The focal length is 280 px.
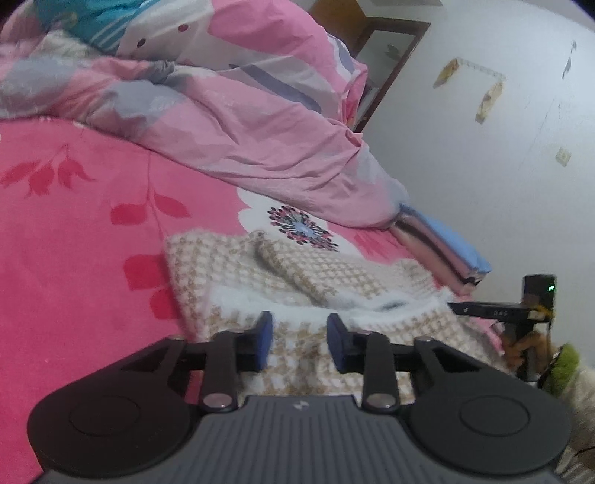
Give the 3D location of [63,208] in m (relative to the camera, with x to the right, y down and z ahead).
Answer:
(-0.233, -0.047, 0.198)

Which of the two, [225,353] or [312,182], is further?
[312,182]

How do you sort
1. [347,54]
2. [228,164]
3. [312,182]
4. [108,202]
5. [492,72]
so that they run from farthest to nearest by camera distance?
[492,72] > [347,54] > [312,182] > [228,164] > [108,202]

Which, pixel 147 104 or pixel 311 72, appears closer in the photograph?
pixel 147 104

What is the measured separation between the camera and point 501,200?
4.091ft

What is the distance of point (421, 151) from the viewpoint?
1.664m

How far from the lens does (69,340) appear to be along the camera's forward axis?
12.2 centimetres

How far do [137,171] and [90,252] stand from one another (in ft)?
0.626

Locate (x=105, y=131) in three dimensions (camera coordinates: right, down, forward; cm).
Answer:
(-34.0, -21.8, 36.6)

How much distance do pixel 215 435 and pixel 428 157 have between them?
1925 millimetres

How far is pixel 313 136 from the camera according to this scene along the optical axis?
22.87 inches

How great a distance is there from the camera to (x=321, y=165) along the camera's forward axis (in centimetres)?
58.0

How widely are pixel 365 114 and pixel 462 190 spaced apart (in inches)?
42.99

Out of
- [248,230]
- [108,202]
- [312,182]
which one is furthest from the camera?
[312,182]

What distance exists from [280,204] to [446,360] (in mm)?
449

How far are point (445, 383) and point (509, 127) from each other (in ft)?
6.089

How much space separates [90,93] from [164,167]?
23.7cm

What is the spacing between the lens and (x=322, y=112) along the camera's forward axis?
0.677 meters

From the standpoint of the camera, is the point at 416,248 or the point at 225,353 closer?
the point at 225,353

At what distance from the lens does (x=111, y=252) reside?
0.200 meters

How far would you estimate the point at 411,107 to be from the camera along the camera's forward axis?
173.2 centimetres

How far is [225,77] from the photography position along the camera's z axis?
1.693 ft

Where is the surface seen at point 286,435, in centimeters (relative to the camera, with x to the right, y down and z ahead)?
(-0.3, 3.8, 5.0)
